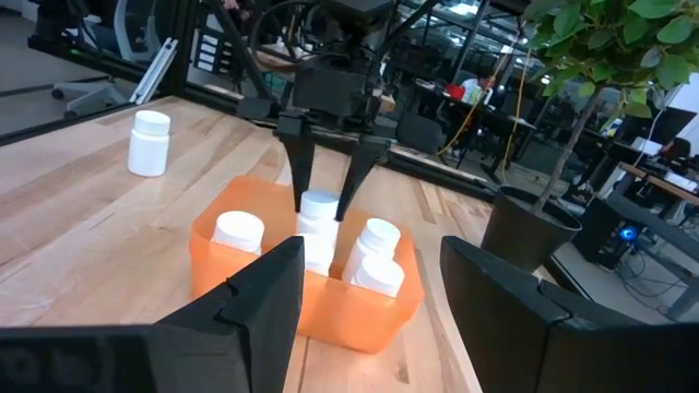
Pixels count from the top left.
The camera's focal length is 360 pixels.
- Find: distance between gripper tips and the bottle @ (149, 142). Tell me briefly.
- The bottle @ (149, 142) lies roughly 38.3 centimetres from the fingertips.
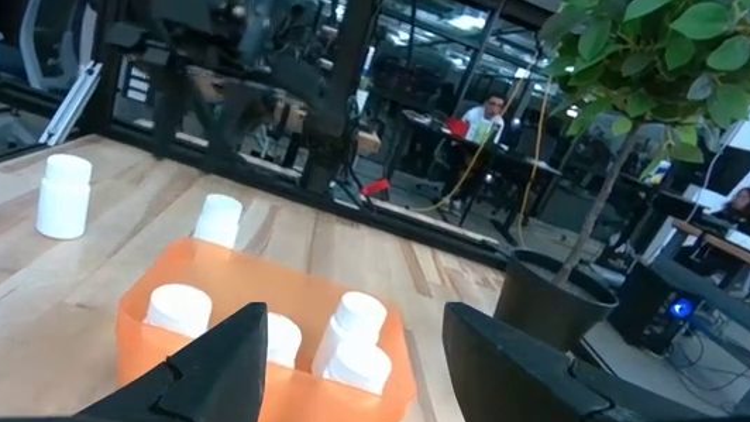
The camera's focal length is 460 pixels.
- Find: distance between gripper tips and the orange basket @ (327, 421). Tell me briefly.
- The orange basket @ (327, 421) lies roughly 18.9 centimetres from the fingertips.
